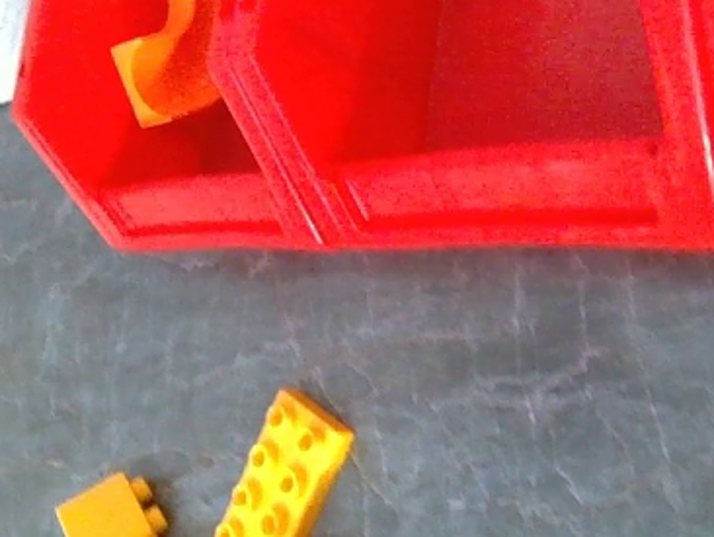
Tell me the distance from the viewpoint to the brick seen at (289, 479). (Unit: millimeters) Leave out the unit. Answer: 261
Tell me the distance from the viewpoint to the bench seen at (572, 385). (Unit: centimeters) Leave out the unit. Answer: 21.2
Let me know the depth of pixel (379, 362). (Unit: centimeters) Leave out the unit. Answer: 25.9
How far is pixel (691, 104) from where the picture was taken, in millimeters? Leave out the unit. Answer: 146
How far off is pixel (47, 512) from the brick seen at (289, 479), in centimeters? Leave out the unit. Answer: 17.1
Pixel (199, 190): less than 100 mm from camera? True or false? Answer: False
